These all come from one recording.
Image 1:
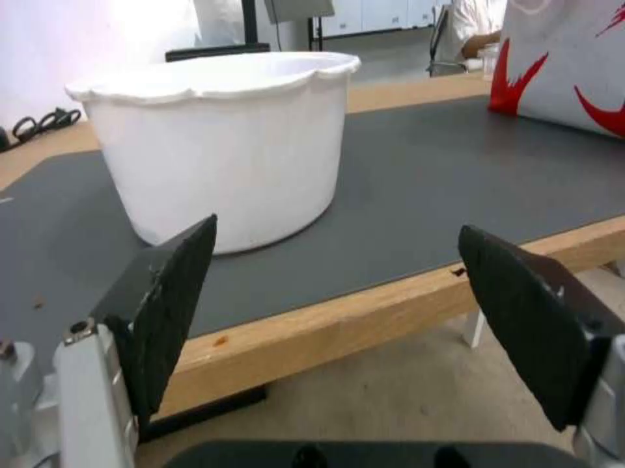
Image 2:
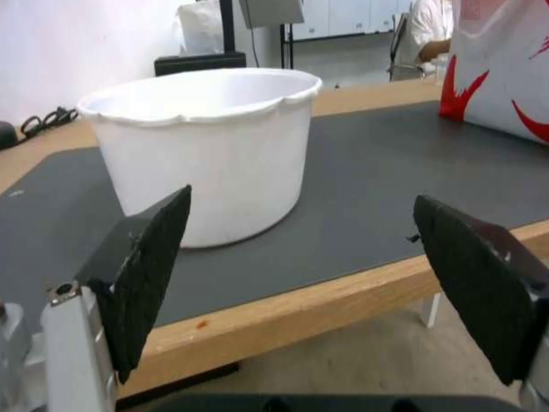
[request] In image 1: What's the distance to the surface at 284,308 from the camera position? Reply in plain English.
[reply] It's about 19.1 centimetres away.
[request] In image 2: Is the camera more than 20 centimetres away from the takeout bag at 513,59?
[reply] yes
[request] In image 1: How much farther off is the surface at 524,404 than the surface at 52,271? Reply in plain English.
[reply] It's 78.7 centimetres deeper.
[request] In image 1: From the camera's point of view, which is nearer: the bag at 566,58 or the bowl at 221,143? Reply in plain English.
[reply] Closer: the bowl
